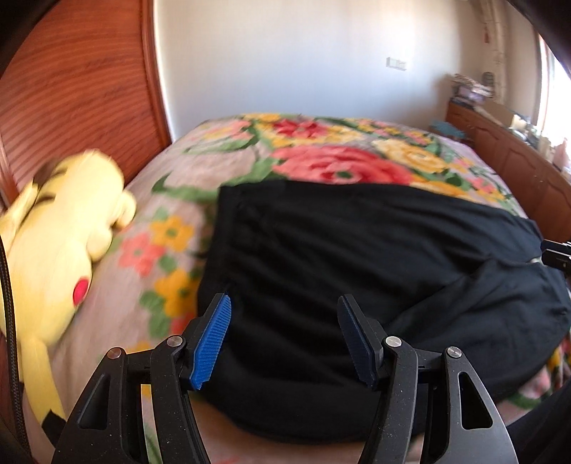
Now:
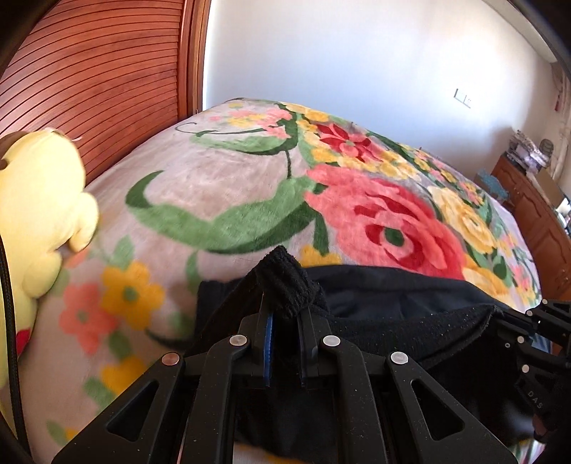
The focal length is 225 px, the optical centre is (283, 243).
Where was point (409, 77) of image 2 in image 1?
[346, 63]
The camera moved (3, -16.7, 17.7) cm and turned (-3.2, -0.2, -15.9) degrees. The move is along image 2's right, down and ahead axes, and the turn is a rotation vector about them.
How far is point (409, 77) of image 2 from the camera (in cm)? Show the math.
Same point in image 1: (346, 63)
Lens distortion: too large to triangulate
Depth by eye ≈ 89.4 cm
